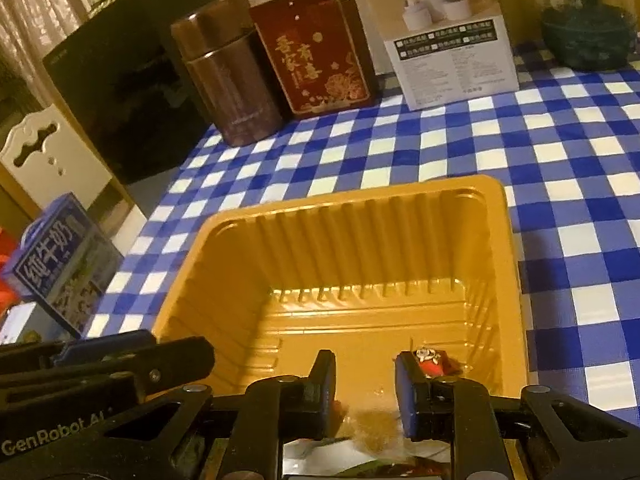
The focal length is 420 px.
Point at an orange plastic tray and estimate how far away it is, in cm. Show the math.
Pixel: (355, 199)
Endpoints: (326, 195), (346, 404)
Apparent size = √((346 - 326)² + (404 - 195)²) = 210 px
Real size ≈ 13.5 cm
Distance from the camera = focal length × real size / apparent size = 420 × 13.5 / 210 = 27.0 cm
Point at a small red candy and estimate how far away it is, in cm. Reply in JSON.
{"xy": [436, 361], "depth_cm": 21.8}
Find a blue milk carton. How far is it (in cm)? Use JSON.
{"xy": [59, 260], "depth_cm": 67.5}
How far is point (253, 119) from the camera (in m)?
0.51
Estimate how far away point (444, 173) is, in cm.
36.1
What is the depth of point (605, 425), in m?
0.07
